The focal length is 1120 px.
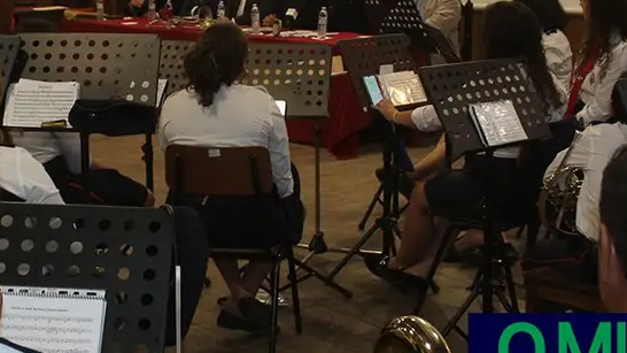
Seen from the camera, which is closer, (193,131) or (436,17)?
(193,131)

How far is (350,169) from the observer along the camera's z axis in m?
6.84

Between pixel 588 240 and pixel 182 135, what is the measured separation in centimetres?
135

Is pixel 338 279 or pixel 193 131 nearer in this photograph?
pixel 193 131

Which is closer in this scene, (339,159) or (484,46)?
(484,46)

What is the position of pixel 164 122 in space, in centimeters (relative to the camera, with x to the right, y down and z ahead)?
(-51, -19, 384)

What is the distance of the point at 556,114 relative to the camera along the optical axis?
14.5ft

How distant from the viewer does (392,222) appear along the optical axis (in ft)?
15.8

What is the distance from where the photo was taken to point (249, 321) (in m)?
4.08

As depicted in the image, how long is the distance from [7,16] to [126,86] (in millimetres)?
9651

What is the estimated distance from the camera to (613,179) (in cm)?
125

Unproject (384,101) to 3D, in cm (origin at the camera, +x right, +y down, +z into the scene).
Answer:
(26, -28, 428)

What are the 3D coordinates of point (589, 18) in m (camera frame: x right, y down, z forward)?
(1.16, -0.67, 4.88)

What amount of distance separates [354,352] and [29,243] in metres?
1.99

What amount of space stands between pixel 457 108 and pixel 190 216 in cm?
91

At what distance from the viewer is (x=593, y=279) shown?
3409mm

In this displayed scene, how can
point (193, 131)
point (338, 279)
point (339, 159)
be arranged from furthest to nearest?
point (339, 159)
point (338, 279)
point (193, 131)

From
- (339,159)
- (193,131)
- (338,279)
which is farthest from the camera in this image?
(339,159)

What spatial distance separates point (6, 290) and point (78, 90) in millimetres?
1809

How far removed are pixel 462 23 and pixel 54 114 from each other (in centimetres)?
493

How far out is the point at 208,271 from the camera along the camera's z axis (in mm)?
4946

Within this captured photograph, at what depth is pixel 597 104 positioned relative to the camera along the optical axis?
4.84 metres

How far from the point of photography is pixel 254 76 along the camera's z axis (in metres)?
4.45
